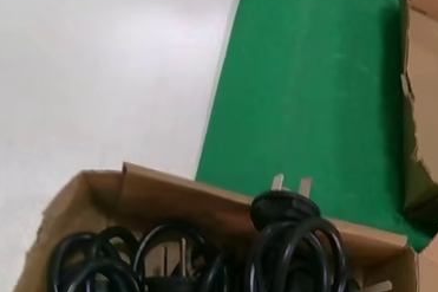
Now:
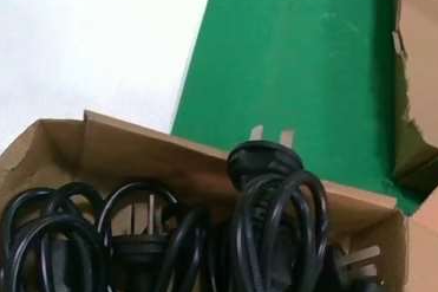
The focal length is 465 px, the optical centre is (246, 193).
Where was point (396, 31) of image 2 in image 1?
[404, 74]
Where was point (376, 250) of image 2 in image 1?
[388, 285]
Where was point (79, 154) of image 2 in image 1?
[116, 199]
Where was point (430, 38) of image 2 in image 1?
[436, 75]
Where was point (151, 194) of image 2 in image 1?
[183, 237]
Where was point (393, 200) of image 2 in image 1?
[404, 238]
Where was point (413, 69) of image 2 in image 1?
[421, 105]
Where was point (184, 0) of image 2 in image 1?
[206, 47]
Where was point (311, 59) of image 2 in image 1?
[324, 100]
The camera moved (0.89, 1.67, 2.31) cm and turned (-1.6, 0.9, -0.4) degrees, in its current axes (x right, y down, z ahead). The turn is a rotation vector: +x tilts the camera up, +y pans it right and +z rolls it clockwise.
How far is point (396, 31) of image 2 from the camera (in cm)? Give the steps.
Same point in image 1: (404, 74)
Lens distortion: small
With the camera's turn undone = (404, 74) rotated by (1.6, -0.9, 0.4) degrees = (398, 62)
Shift in y = 62 − 31 = 31 px
Pixels from centre = 62 − 193 = -131 px
Depth = (focal length × move down − pixels from centre × move ahead) ÷ shift = (465 × 1.67 − (-131) × 2.31) ÷ 31 = (776.55 − (-302.61)) ÷ 31 = 1079.16 ÷ 31 = 34.8 cm
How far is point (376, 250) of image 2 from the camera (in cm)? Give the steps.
Same point in image 1: (388, 285)
Lens distortion: small
With the camera's turn undone = (388, 285) rotated by (1.6, -0.9, 0.4) degrees = (379, 272)
Shift in y = 272 − 250 = 22 px
Pixels from centre = 272 − 193 = 79 px
Depth = (focal length × move down − pixels from centre × move ahead) ÷ shift = (465 × 1.67 − 79 × 2.31) ÷ 22 = (776.55 − 182.49) ÷ 22 = 594.06 ÷ 22 = 27.0 cm
